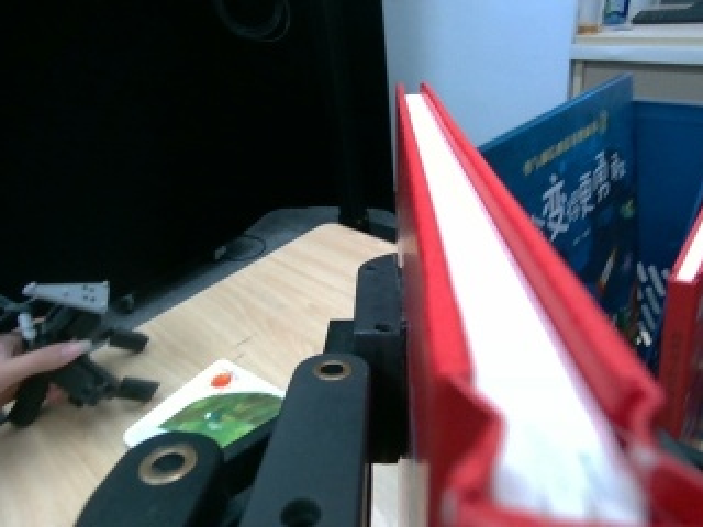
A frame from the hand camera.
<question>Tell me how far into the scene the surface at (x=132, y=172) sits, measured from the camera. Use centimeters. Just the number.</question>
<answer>151.4</answer>
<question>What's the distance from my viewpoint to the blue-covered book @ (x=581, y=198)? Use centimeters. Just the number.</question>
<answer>30.8</answer>
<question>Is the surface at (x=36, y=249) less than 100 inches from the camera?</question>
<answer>yes</answer>
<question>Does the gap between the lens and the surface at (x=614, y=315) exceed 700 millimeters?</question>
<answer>no</answer>
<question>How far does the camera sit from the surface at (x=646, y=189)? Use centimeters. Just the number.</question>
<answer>35.9</answer>
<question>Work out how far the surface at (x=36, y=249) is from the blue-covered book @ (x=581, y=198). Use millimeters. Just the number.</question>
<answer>1493</answer>
